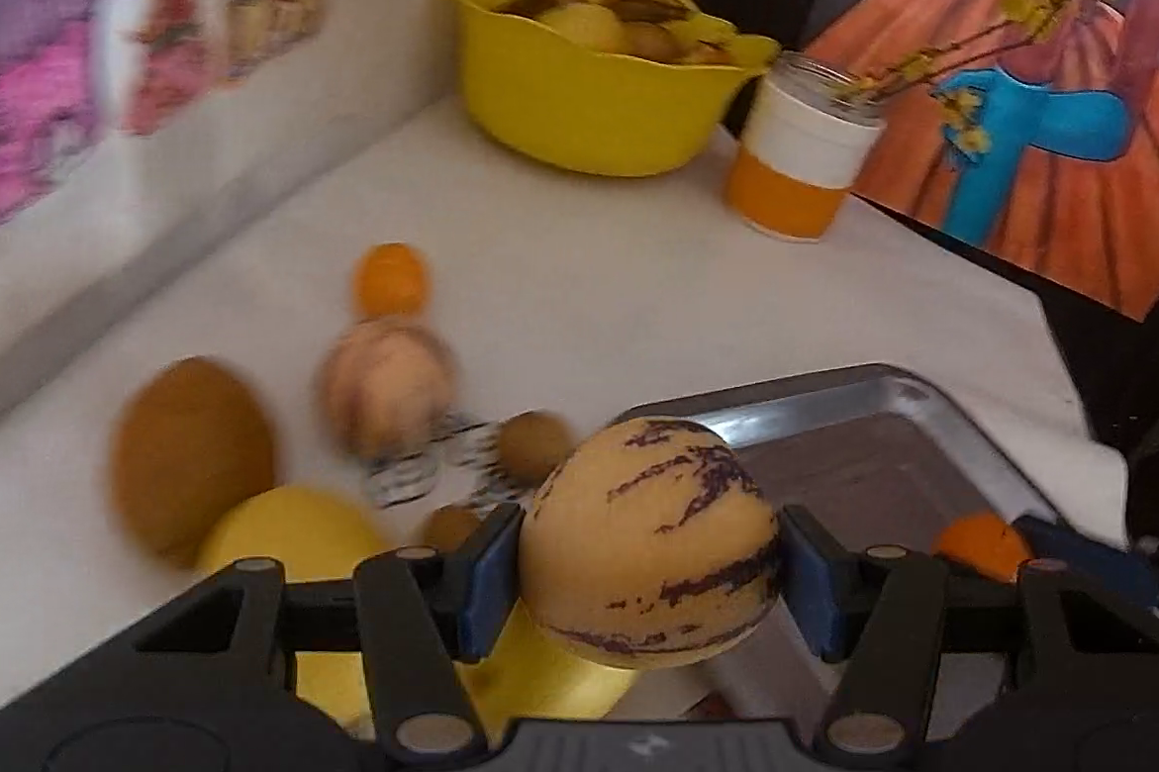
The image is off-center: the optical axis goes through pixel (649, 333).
Tell me the x, y and z of the orange-and-white cup as seen from the camera, in metres, with x right, y down, z forward.
=> (0.094, -0.115, 0.425)
